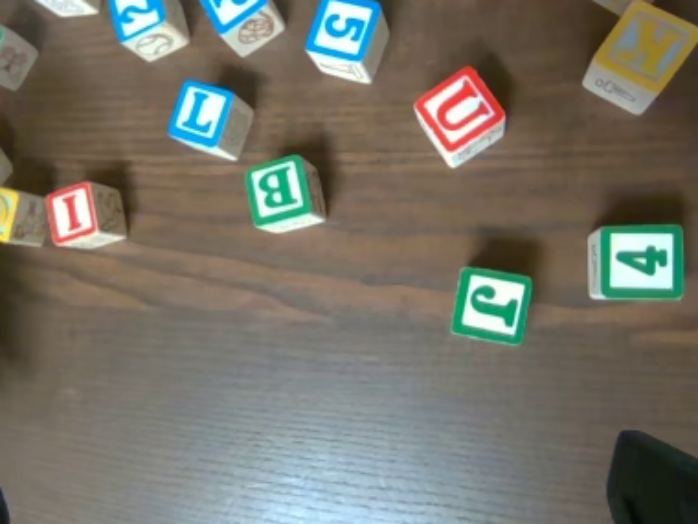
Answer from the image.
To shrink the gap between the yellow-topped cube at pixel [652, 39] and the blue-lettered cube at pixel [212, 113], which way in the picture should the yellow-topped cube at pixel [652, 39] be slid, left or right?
left
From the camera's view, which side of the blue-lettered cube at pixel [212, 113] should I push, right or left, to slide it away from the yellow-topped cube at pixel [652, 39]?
right
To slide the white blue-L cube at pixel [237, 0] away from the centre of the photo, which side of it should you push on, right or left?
right
